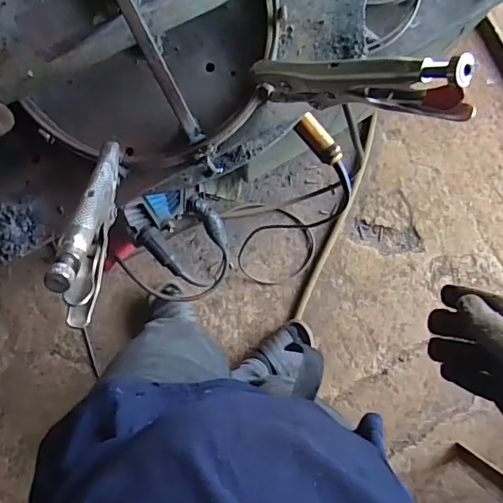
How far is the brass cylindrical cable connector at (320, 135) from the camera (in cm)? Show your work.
Opposite edges: (300, 119), (337, 162)
Real span across the view ≈ 8.2 cm
Span in the image = √((337 - 300)² + (162 - 119)²) = 57 px
Focal length ≈ 500 px
Distance = focal length · real span / span in the image = 500 · 8.2 / 57 = 71.9 cm
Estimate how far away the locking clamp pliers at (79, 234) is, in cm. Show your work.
Opposite edges: (118, 146), (65, 321)
Real span across the view ≈ 11.2 cm
Span in the image = √((118 - 65)² + (321 - 146)²) = 183 px
Distance = focal length · real span / span in the image = 500 · 11.2 / 183 = 30.6 cm
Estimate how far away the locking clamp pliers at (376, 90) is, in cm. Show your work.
Opposite edges: (252, 80), (471, 80)
Real span across the view ≈ 14.5 cm
Span in the image = 471 - 252 = 219 px
Distance = focal length · real span / span in the image = 500 · 14.5 / 219 = 33.1 cm
